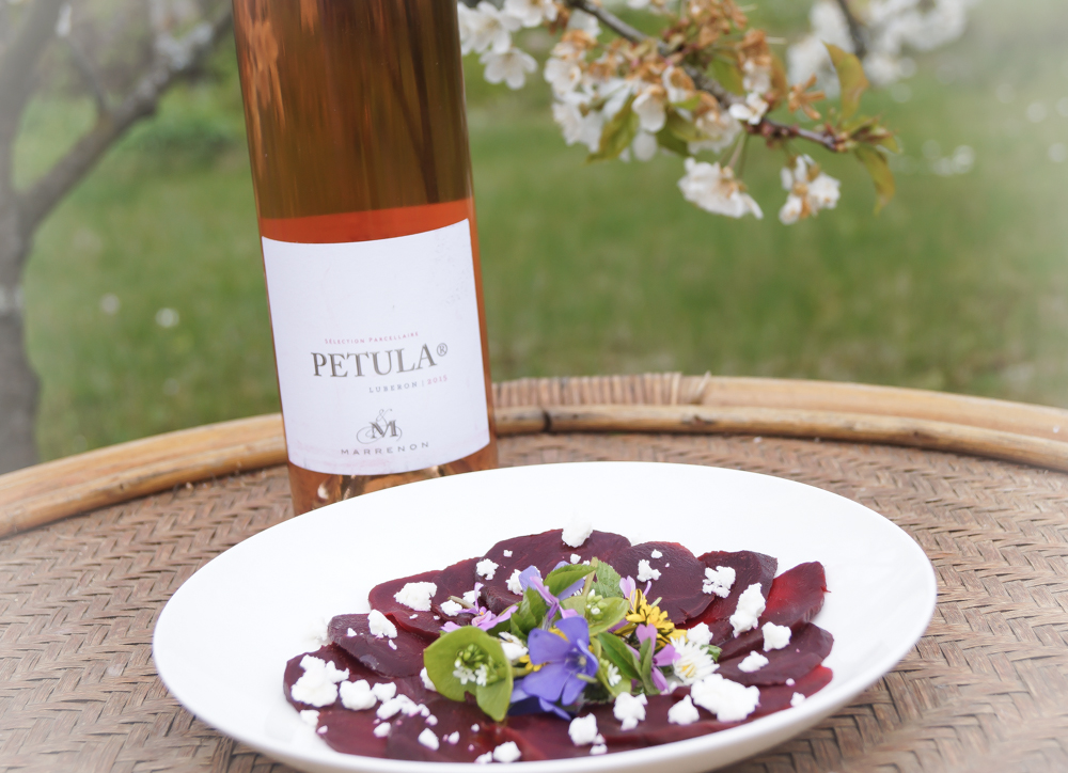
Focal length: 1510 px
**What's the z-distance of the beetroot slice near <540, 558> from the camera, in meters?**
Approx. 0.516m

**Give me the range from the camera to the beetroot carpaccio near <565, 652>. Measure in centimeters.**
Approx. 43.0cm

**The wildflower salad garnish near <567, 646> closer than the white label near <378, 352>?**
Yes

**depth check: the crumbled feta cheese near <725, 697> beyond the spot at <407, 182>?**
No

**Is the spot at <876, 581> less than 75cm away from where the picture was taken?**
Yes

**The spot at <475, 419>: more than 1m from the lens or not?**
No

